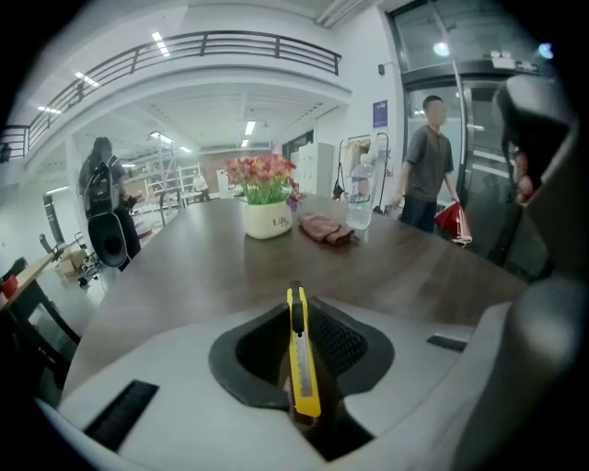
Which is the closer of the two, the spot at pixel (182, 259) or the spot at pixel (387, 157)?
spot at pixel (182, 259)
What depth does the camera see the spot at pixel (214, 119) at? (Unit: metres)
2.66
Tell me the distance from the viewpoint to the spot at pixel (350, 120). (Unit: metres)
2.12
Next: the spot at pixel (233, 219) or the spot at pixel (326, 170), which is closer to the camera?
spot at pixel (233, 219)
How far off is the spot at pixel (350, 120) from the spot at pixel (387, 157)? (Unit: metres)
1.26
